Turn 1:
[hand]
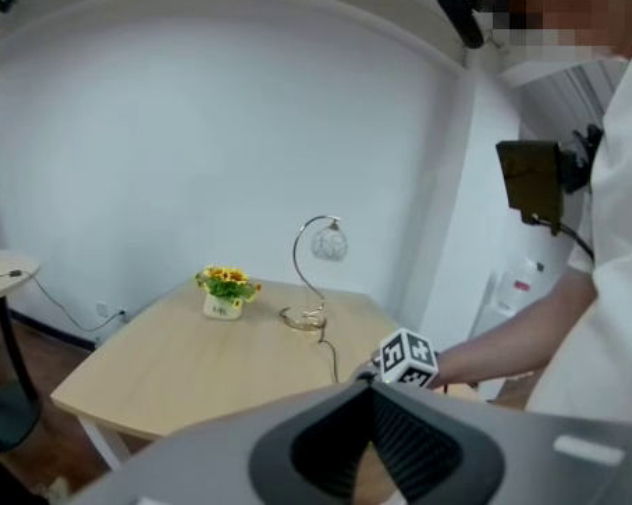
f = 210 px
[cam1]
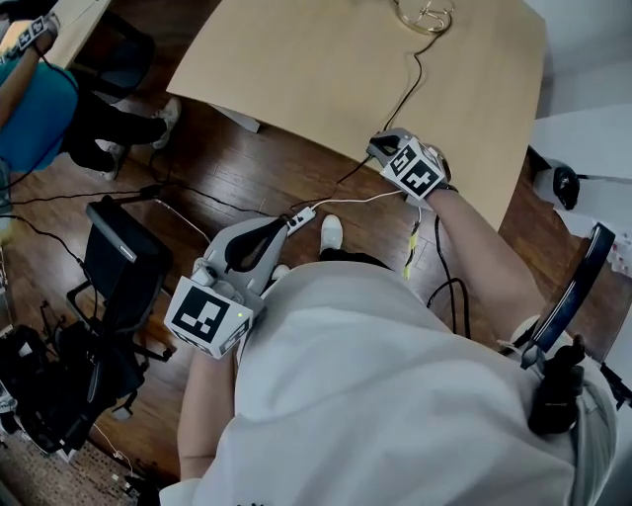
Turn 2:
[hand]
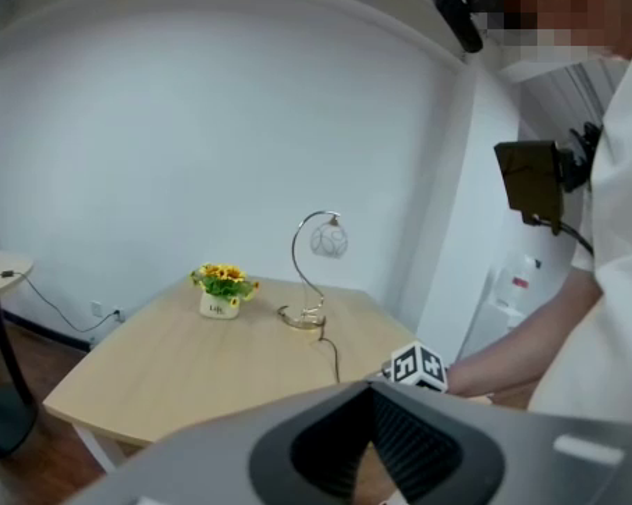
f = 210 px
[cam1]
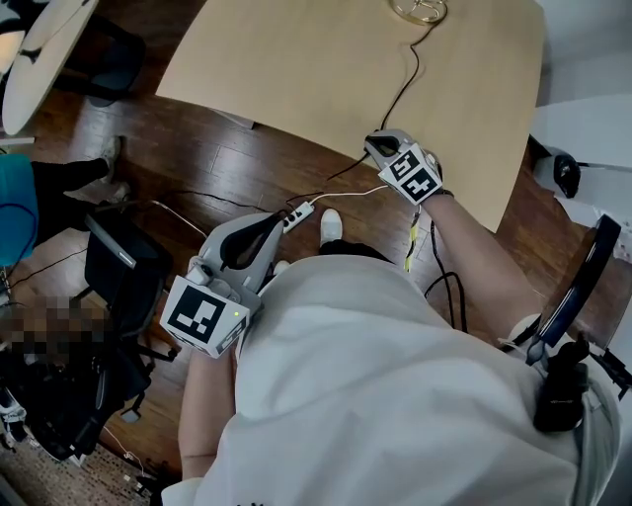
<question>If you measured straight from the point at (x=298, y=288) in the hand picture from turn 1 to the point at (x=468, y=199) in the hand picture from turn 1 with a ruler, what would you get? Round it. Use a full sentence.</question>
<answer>Measured in 3D, the distance from the point at (x=298, y=288) in the hand picture from turn 1 to the point at (x=468, y=199) in the hand picture from turn 1 is 113 cm.</answer>
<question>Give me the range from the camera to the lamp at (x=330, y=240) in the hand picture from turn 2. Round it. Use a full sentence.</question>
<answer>The z-distance from the camera to the lamp at (x=330, y=240) in the hand picture from turn 2 is 67 cm.</answer>
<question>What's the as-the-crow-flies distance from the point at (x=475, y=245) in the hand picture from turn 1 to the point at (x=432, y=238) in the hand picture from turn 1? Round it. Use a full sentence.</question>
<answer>The Euclidean distance from the point at (x=475, y=245) in the hand picture from turn 1 to the point at (x=432, y=238) in the hand picture from turn 1 measures 29 cm.</answer>
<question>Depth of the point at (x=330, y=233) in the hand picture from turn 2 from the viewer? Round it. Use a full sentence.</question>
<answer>From the lens, the point at (x=330, y=233) in the hand picture from turn 2 is about 67 cm away.</answer>
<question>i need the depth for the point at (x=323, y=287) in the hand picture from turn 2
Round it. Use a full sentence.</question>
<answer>Relative to the camera, the point at (x=323, y=287) in the hand picture from turn 2 sits at a depth of 119 cm.</answer>
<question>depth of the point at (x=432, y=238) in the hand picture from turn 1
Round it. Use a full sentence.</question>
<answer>From the lens, the point at (x=432, y=238) in the hand picture from turn 1 is about 117 cm away.</answer>
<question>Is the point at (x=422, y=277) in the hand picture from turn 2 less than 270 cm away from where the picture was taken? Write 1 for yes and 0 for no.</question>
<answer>1</answer>
